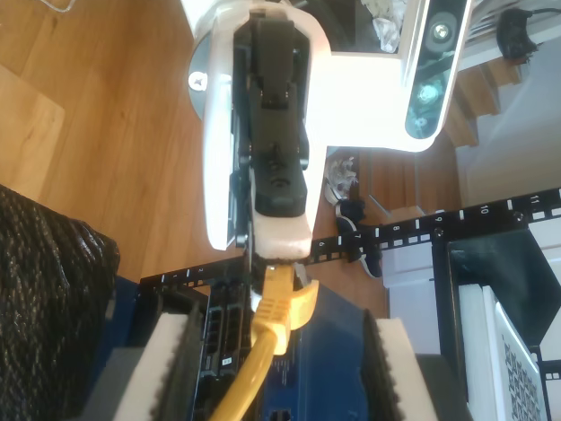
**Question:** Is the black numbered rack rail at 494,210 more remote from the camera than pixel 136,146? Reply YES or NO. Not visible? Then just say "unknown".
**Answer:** NO.

